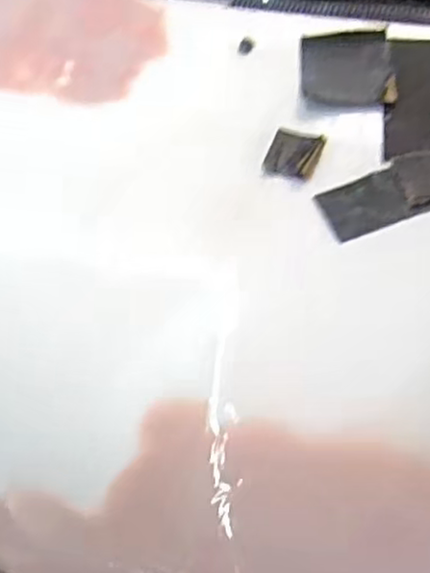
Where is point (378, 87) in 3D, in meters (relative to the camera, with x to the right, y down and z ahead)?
(0.204, -0.247, 0.854)

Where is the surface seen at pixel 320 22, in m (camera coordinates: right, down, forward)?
(0.145, -0.362, 0.941)

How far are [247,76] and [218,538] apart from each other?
583 millimetres

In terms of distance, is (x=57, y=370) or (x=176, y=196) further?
(x=176, y=196)

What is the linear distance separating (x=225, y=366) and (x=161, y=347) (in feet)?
0.230

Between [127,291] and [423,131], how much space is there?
0.398 meters

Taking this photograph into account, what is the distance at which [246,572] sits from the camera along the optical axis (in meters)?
0.616

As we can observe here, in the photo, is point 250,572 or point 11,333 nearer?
point 250,572

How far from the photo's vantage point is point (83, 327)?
718mm

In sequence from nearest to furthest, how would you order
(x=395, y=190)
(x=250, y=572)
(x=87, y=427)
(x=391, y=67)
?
(x=250, y=572), (x=87, y=427), (x=395, y=190), (x=391, y=67)

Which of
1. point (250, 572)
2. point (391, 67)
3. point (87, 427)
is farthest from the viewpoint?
point (391, 67)

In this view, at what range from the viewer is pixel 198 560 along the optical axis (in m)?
0.609

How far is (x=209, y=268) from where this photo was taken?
735 millimetres

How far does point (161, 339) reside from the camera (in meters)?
0.701

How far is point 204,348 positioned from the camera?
69.3cm

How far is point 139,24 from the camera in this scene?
1.008 metres

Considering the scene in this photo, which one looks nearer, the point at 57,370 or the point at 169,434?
the point at 169,434

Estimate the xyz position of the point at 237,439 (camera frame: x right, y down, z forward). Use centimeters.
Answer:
(2.1, 14.7, 64.4)

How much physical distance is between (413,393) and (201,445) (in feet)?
0.669

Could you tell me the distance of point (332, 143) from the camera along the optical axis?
809 millimetres

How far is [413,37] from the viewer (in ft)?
2.994

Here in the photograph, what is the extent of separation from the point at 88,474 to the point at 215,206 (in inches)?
12.76

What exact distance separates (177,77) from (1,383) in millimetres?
472
